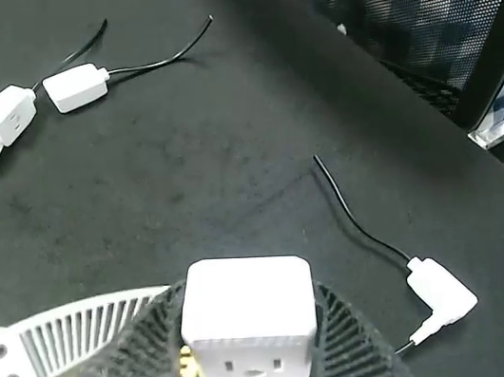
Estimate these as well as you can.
(1) To push the plug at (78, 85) out of the shot without it ever being centred, should the camera turn left or right?
Solution: Right.
(2) Is it true that the plug is anywhere but the right half of the image?
Solution: Yes.
